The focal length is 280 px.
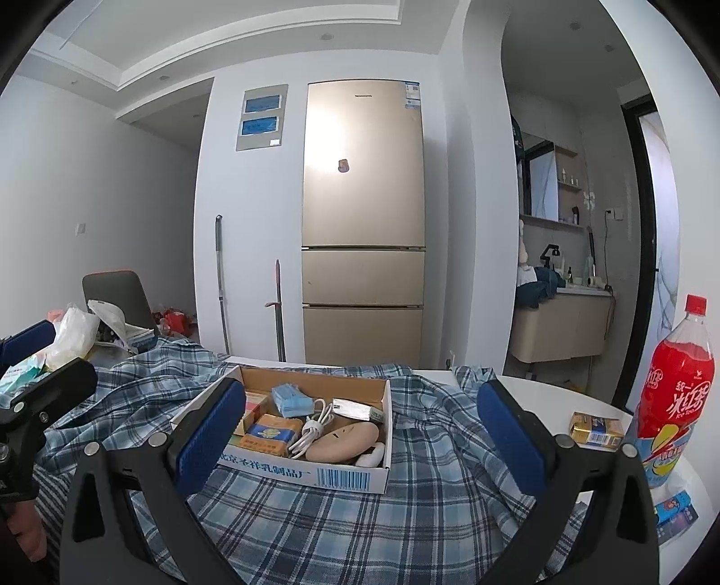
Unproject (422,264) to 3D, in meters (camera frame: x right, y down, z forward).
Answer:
(0.266, -0.151, 1.136)

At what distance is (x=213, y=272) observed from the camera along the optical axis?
1.688 m

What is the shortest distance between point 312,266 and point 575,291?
137.1cm

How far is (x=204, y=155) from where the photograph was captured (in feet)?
5.054

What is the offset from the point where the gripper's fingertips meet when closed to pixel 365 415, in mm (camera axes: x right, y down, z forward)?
(6, 91, 160)

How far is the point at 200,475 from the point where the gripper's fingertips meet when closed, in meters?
0.085

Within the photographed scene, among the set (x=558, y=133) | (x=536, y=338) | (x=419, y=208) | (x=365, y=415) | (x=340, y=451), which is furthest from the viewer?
(x=558, y=133)

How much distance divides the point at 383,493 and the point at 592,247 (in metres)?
2.186

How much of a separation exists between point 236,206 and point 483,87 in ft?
5.390

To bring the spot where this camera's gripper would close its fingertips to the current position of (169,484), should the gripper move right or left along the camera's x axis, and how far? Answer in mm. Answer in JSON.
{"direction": "left", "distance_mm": 49}

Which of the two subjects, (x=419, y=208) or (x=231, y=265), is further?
(x=231, y=265)

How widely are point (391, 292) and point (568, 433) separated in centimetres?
93.3

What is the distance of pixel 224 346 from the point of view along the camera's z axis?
177.6 centimetres

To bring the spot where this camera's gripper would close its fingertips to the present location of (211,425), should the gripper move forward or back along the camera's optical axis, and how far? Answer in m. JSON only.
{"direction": "back", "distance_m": 0.051}

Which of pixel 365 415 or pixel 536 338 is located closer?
pixel 365 415

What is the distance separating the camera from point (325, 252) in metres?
1.143

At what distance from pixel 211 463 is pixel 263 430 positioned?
0.239 m

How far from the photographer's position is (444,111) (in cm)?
144.5

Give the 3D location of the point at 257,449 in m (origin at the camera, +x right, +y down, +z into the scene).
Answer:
(-0.106, 0.155, 0.245)

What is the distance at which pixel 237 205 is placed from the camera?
1.607 m

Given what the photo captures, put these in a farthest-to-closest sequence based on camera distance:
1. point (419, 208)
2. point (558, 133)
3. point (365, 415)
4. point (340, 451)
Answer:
point (558, 133) > point (419, 208) > point (365, 415) > point (340, 451)

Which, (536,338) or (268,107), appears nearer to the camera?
(536,338)

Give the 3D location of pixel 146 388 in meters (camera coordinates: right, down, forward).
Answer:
(-0.336, 0.139, 0.327)

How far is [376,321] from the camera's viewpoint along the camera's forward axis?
1.185 metres

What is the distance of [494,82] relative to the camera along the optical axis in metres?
1.000

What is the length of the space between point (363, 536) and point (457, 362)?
1345 mm

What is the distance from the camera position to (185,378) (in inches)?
15.70
